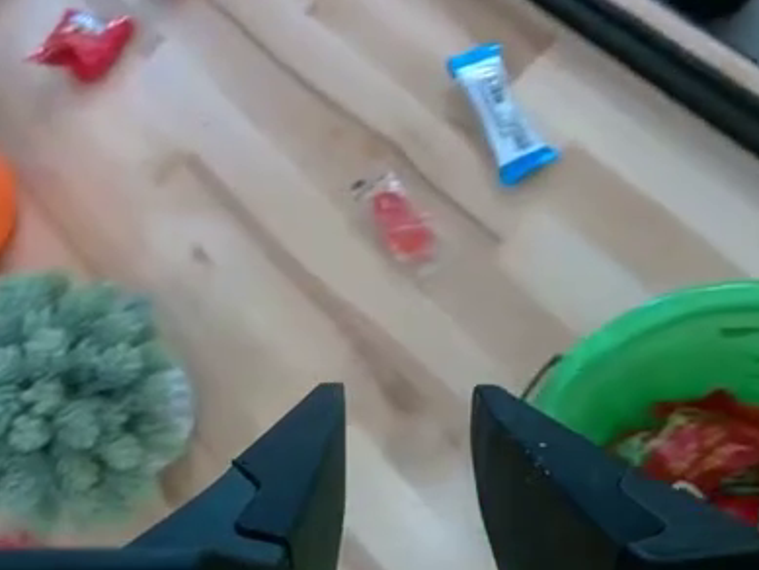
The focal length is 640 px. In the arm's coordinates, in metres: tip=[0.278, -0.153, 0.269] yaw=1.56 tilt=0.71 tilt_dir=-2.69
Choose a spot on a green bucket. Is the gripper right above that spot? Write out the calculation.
Green bucket: at (758, 387)
Spot straight below the gripper: (553, 463)
Offset right in the image ≈ 0.099 m
Offset up in the image ≈ 0.033 m
Image right, in the arm's axes = (cos(yaw), sin(yaw)) = (cos(1.56), sin(1.56)) = (0.011, 1.000)
Image up, in the arm's axes = (-sin(yaw), cos(yaw)) = (-1.000, 0.011)
Move = offset right × image right + offset up × image up = 0.099 × (0.011, 1.000) + 0.033 × (-1.000, 0.011) = (-0.032, 0.099) m
New position = tip + move = (0.278, -0.153) + (-0.032, 0.099) = (0.246, -0.054) m
Length of the move = √((-0.032)² + 0.099²) = 0.104 m
Lined up (within 0.02 m)? 0.104 ≥ 0.02, so no
